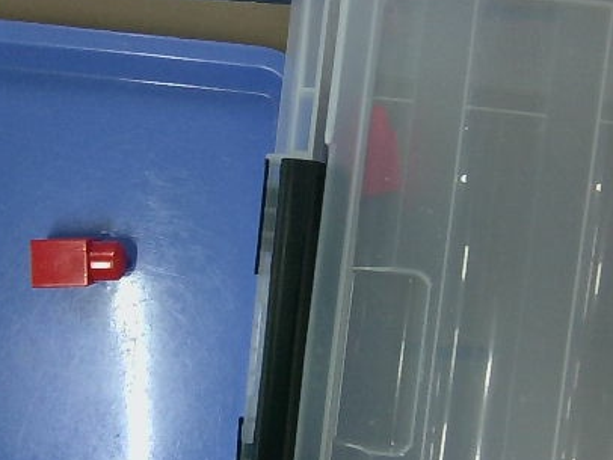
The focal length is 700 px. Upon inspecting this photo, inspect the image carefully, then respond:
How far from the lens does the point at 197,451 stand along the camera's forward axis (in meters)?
0.49

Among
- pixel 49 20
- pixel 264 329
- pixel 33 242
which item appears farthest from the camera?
pixel 49 20

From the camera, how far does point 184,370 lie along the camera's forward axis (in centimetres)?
48.5

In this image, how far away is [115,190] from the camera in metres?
0.48

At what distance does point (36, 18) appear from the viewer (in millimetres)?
480

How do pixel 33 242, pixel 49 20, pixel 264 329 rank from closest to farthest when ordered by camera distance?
pixel 264 329, pixel 33 242, pixel 49 20

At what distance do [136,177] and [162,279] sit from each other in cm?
7.3

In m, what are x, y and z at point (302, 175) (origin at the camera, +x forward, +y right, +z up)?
(0.310, -0.002, 0.024)

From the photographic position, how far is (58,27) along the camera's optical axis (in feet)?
1.49

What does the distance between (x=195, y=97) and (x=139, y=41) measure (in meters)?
0.05

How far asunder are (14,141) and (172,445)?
0.779 feet

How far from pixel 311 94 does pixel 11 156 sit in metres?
0.26

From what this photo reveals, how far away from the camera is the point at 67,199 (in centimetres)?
48.1

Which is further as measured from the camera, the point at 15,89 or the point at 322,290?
the point at 15,89

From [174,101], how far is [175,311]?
0.14 meters

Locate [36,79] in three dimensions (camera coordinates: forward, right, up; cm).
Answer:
(47.9, -18.4, 10.3)

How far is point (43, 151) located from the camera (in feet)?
1.57

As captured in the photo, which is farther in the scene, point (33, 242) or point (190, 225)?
point (190, 225)

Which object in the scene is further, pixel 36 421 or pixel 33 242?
pixel 36 421

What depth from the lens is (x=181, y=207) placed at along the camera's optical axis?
1.585ft

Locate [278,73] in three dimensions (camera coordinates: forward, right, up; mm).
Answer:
(456, -18, 102)

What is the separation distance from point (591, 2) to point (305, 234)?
0.552 ft

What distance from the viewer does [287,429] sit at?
0.31 meters
